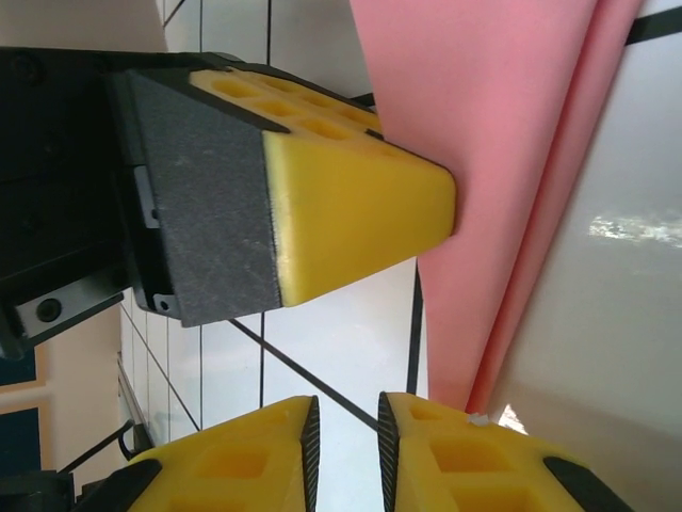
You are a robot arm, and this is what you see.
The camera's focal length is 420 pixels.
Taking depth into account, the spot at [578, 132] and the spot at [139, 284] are eleven centimetres apart.
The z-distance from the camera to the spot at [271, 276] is eight centimetres.
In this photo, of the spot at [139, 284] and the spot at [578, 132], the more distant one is the spot at [139, 284].
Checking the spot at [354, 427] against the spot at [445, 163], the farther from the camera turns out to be the spot at [354, 427].
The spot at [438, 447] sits seven centimetres from the camera.
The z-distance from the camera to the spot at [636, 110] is seven centimetres.
